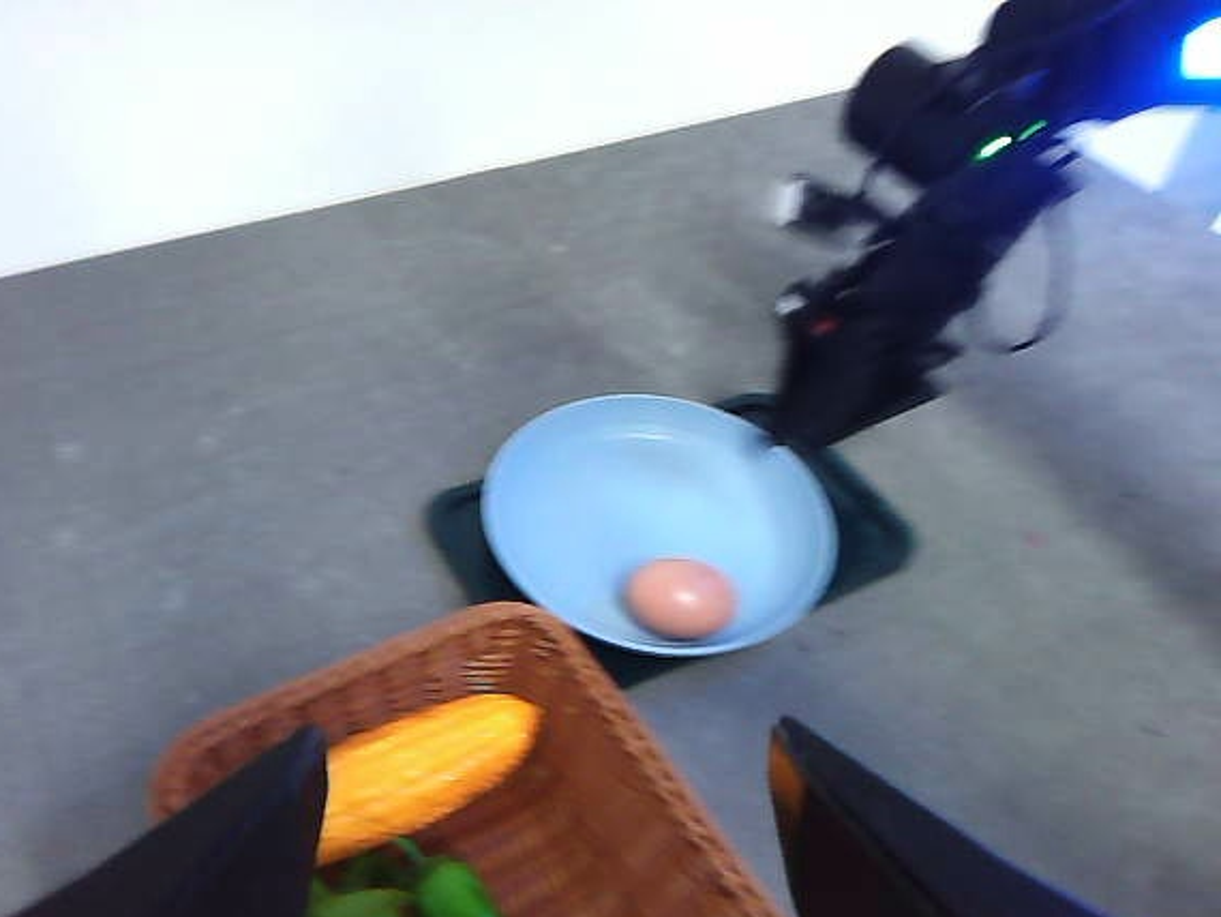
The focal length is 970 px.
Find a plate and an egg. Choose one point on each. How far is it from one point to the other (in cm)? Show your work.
Plate: pixel (613, 483), depth ≈ 62.6 cm
Egg: pixel (680, 598), depth ≈ 52.9 cm
Offset across the image ≈ 7.3 cm
Depth offset = 62.6 - 52.9 = 9.7 cm
Total distance = sqrt(offset across the image^2 + depth offset^2) = sqrt(7.3^2 + 9.7^2) = 12.1 cm
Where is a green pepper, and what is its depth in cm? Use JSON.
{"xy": [457, 911], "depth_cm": 39.6}
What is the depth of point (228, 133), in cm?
74.0
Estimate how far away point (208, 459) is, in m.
0.617
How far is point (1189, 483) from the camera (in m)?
0.674
